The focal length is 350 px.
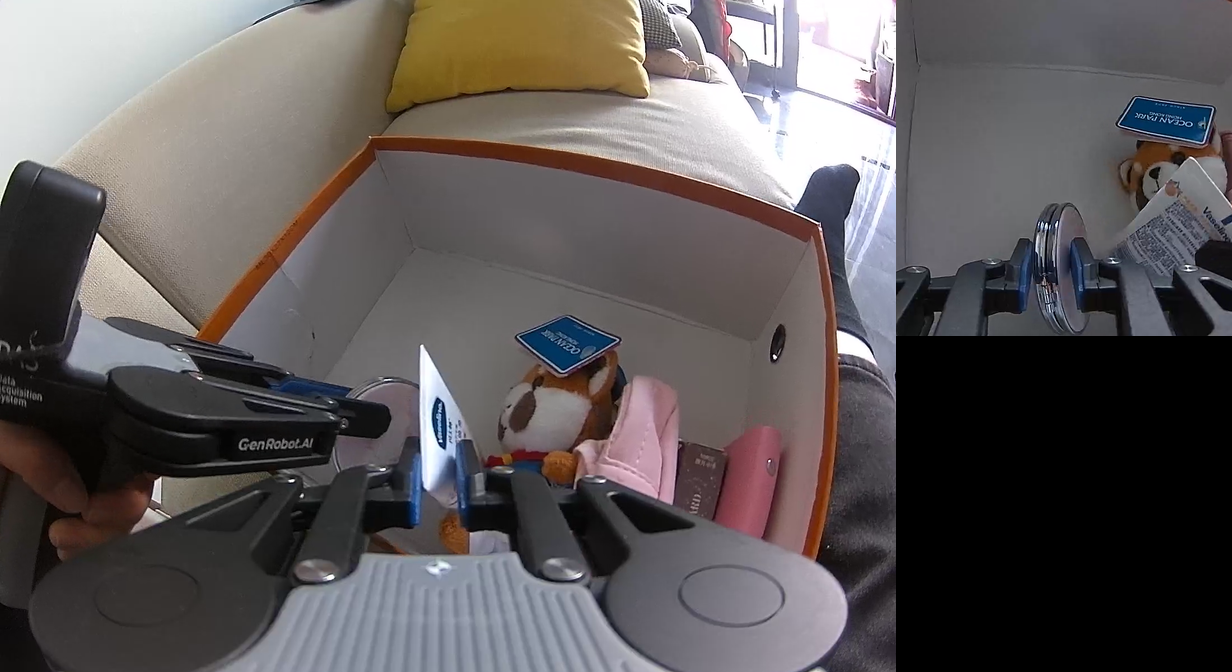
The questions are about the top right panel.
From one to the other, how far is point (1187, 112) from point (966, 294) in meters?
0.161

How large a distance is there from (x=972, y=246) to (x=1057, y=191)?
0.060m

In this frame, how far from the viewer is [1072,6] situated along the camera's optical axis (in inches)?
7.89

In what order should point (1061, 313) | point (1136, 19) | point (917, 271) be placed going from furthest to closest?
point (1136, 19) → point (1061, 313) → point (917, 271)

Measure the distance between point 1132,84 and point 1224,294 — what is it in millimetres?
207

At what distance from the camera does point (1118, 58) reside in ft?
0.817

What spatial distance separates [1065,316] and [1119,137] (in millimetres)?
141

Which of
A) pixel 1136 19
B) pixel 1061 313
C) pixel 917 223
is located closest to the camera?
pixel 1061 313

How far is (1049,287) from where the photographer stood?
0.396ft

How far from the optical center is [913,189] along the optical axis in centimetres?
18.5

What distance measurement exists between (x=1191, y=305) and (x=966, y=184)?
14.9cm

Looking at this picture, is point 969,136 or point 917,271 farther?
point 969,136

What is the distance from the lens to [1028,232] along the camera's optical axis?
0.624 feet

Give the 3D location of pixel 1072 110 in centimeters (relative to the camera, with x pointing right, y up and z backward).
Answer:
(0.6, 3.9, -23.5)

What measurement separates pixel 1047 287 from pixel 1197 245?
0.228 feet

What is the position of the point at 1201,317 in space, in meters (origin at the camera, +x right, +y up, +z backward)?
(0.032, -0.035, -0.070)

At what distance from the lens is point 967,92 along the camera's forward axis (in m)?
0.221

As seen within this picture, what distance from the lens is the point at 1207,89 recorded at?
0.934 feet

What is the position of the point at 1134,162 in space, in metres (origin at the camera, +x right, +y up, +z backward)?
(0.043, 0.003, -0.208)

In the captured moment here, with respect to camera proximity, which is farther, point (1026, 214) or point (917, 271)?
point (1026, 214)

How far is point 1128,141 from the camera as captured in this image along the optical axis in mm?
234

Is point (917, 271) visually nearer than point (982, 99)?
Yes

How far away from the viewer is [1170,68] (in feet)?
0.872
